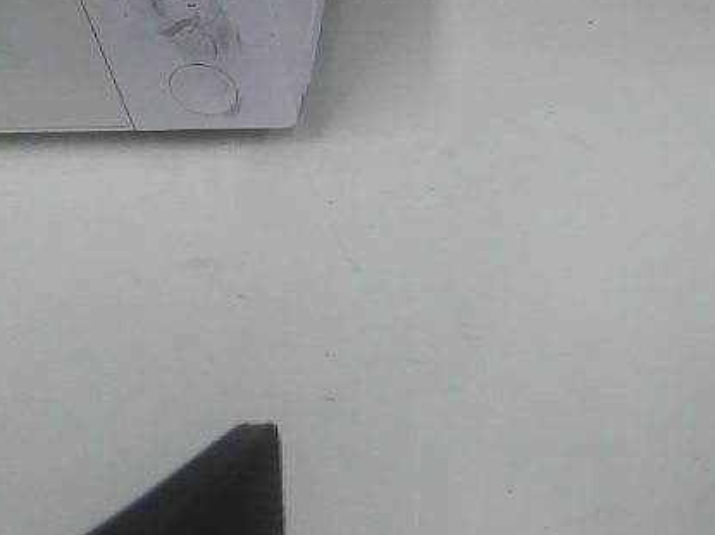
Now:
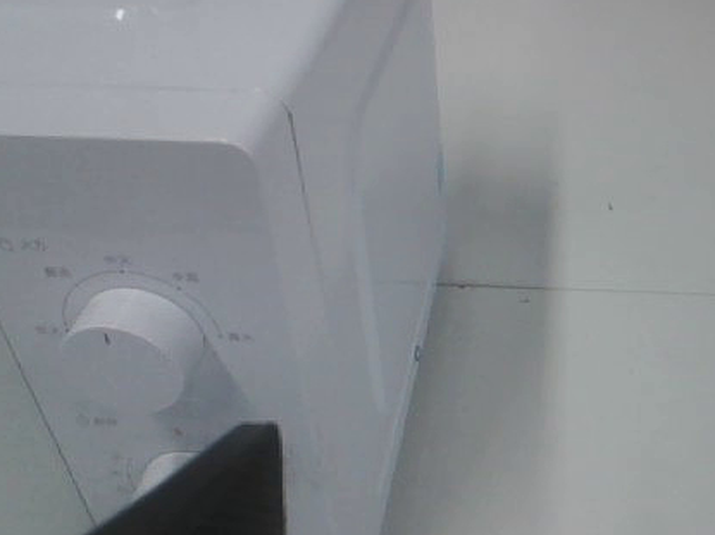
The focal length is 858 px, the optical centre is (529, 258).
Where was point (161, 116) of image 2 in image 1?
out of view
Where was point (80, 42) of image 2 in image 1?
out of view
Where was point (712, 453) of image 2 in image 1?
[564, 36]
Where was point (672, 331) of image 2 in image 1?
out of view
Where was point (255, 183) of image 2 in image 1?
out of view
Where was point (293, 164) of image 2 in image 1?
out of view
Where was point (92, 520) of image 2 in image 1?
[94, 31]
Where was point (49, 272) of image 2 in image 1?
out of view
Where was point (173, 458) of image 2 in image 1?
out of view
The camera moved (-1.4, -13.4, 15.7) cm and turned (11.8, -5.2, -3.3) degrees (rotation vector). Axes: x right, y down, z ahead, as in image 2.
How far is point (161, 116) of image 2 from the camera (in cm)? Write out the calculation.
In image 1: out of view, so can't triangulate
Estimated depth: about 24.1 cm
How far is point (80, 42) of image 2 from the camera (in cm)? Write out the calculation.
In image 1: out of view, so can't triangulate
Estimated depth: about 27.9 cm
